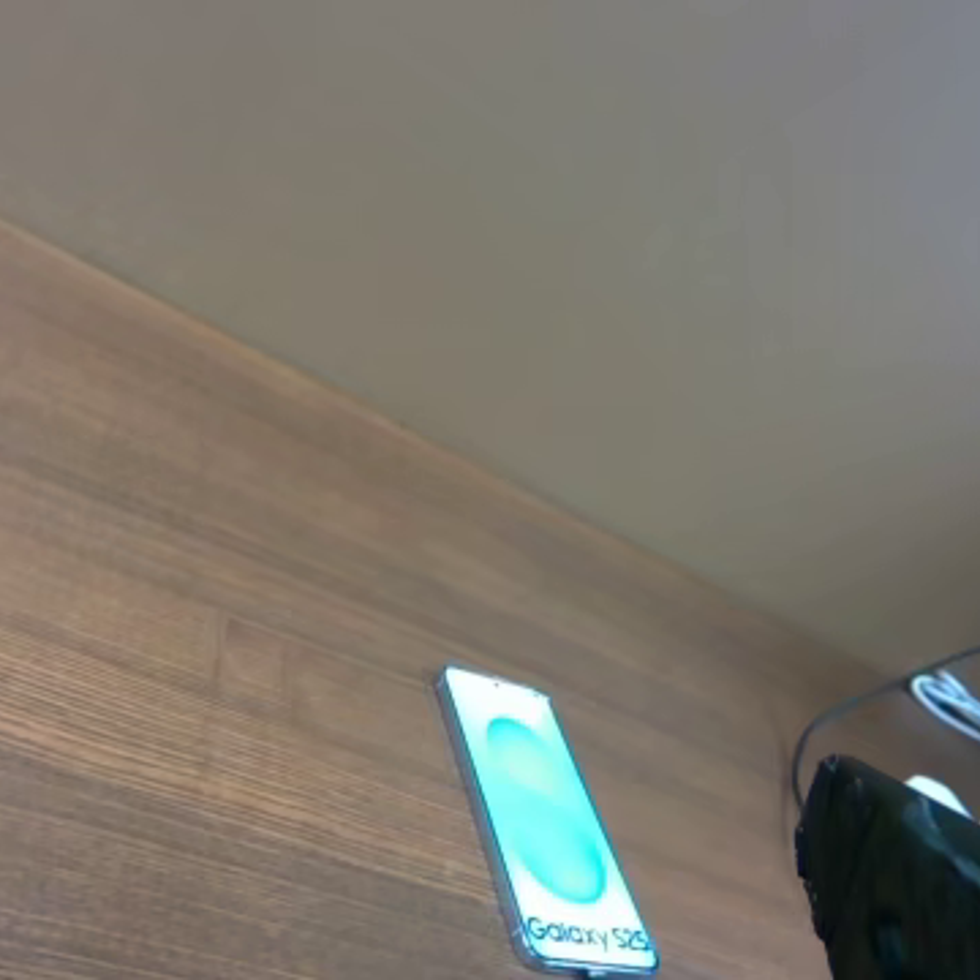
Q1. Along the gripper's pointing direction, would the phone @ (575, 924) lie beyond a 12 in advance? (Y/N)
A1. N.

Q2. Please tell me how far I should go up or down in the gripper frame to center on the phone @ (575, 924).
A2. Down: 9.1 in.

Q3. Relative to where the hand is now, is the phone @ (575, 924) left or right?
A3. Right!

